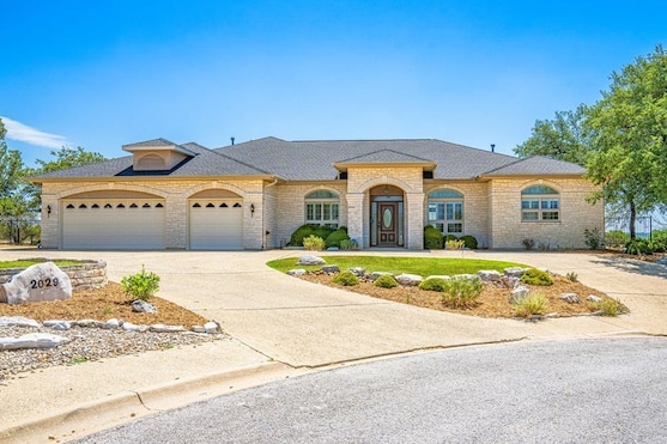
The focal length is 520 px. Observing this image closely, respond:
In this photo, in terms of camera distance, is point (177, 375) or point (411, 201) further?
point (411, 201)

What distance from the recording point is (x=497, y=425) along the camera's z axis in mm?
4564

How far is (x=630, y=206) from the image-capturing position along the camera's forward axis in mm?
28044

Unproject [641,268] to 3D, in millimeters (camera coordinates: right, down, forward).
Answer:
(10321, 1568, 17050)

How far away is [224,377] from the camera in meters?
6.11

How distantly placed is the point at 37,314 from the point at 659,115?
19537 mm

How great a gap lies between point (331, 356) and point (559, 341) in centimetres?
398

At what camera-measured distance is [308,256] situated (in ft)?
54.5

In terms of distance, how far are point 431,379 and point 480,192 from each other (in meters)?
21.2

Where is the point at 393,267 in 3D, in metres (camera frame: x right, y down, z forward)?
(1.88, 1.42, 16.18)

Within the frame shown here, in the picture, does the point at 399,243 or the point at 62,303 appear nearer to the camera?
the point at 62,303

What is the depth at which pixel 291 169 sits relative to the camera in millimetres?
28251

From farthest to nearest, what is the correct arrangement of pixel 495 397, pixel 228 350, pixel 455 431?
pixel 228 350
pixel 495 397
pixel 455 431

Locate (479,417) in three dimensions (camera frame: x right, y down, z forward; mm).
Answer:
(1355, 1809, 4786)

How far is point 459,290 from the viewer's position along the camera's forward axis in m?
11.1

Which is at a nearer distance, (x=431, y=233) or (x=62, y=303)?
(x=62, y=303)

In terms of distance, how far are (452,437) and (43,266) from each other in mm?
8367

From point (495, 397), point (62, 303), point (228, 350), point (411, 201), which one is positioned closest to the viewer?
point (495, 397)

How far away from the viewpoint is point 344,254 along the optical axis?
21039 mm

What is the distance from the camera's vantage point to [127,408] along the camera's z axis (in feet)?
16.9

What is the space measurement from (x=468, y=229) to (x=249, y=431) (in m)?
22.9

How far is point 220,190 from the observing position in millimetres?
25050

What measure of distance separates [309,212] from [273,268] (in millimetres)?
10776
